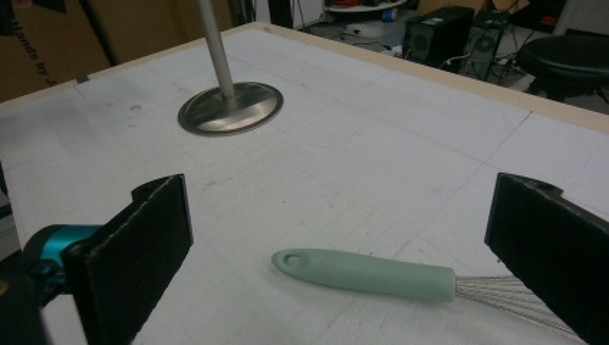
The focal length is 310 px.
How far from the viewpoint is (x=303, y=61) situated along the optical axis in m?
0.55

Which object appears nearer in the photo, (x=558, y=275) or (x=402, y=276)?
(x=558, y=275)

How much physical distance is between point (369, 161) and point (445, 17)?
1598 millimetres

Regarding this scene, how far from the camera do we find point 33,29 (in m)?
1.59

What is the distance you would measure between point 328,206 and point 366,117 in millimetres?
159

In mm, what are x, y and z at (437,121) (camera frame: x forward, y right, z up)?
(371, 159, 60)

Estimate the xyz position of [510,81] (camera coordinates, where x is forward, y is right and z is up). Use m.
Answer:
(1.591, 1.060, 0.466)

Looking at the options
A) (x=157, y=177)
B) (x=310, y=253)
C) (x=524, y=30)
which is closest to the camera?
(x=310, y=253)

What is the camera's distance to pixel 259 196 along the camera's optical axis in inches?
11.80

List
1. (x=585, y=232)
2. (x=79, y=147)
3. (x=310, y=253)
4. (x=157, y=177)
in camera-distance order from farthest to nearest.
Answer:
(x=79, y=147) → (x=157, y=177) → (x=310, y=253) → (x=585, y=232)

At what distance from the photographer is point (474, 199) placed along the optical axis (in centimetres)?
27.6

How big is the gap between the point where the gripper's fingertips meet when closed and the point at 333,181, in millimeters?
196

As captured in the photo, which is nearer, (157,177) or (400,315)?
(400,315)

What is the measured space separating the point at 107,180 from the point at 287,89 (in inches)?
10.47

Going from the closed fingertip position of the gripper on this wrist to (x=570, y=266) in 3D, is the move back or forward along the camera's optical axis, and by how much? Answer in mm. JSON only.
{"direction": "back", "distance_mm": 45}

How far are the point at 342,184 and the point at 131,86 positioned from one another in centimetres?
42.4

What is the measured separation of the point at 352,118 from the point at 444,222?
17.9cm

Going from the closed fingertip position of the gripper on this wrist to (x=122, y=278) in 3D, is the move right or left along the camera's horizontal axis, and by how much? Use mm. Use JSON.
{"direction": "left", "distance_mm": 45}

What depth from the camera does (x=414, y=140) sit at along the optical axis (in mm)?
347

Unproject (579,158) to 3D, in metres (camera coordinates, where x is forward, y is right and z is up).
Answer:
(0.302, 0.268, 0.013)

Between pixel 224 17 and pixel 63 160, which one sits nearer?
pixel 63 160

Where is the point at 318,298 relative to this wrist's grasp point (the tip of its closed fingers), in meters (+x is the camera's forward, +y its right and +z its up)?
(0.106, 0.001, -0.082)

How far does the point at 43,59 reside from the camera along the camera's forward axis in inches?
65.64

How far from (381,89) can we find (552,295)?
40.2 cm

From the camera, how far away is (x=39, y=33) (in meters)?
1.61

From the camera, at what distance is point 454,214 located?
26.4cm

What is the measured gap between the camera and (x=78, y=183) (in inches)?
13.28
